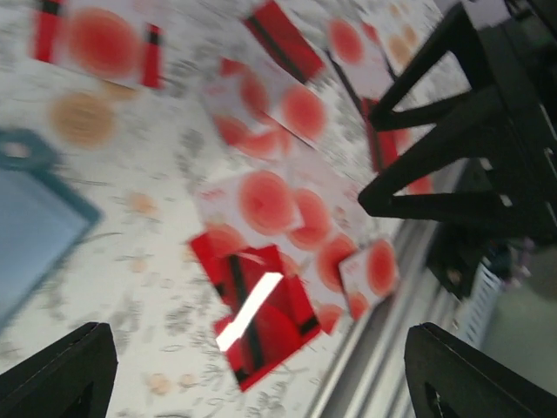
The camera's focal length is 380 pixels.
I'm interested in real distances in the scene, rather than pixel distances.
[request] How far is pixel column 124, row 341 located from pixel column 384, row 137?
[reply] ~32.3 centimeters
[request] what depth is pixel column 384, row 137 at
[reply] ~41.4 centimeters
[request] what is distance of pixel column 124, row 341 to the camera
[reply] ~22.6 centimeters
